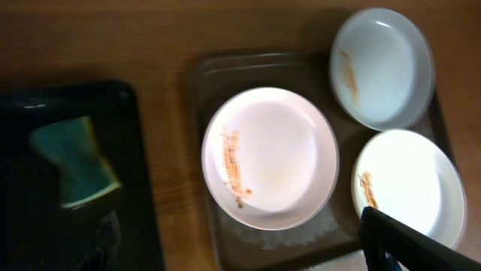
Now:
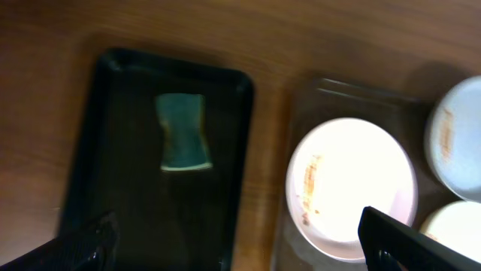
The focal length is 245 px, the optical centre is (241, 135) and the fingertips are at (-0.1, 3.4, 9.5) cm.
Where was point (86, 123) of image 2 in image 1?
out of view
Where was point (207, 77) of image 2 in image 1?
[82, 96]
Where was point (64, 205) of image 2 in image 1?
out of view
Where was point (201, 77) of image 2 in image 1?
[76, 99]
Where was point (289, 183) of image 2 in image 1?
[207, 174]
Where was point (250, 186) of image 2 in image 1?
[171, 190]
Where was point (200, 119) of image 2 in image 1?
[93, 142]
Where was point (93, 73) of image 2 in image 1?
out of view
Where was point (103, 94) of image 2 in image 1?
out of view
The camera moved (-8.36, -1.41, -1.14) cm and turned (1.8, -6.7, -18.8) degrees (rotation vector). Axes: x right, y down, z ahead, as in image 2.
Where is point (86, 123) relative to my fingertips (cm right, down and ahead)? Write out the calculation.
Same point in image 1: out of view, so can't triangulate
Depth: about 27.6 cm
Right of the camera: about -17.6 cm
Down from the camera: about -1.5 cm
From the fingertips = (right, down, depth) - fingertips = (-17.6, -1.5, 27.6) - (-0.1, 3.4, 9.5) = (-17.5, -4.9, 18.1) cm
If I closed now, would that point be between the fingertips? no
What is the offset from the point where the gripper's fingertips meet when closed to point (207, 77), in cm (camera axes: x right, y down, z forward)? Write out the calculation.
Same point in image 1: (82, 96)
Lens distortion: small
Corrected for the turn = (82, 96) rotated by (-1.8, 6.7, 18.8) degrees = (138, 65)
Disparity in x = 138 - 207 = -69 px
Pixels from centre = 138 - 241 = -103 px
Depth = (focal length * move right - pixels from centre * move ahead) / disparity = (245 * (-8.36) - (-103) * (-1.14)) / (-69) = (-2048.2 - 117.42) / (-69) = -2165.62 / (-69) = 31.4 cm
Right of the camera = (x - centre x) * depth / focal length = (207 - 241) * 31.4 / 245 = -4.4 cm
Down from the camera = (y - centre y) * depth / focal length = (77 - 135) * 31.4 / 245 = -7.4 cm
From the fingertips = (right, down, depth) - fingertips = (-4.4, -7.4, 31.4) - (-0.1, 3.4, 9.5) = (-4.3, -10.8, 21.9) cm
If I closed now, would that point be between the fingertips? no
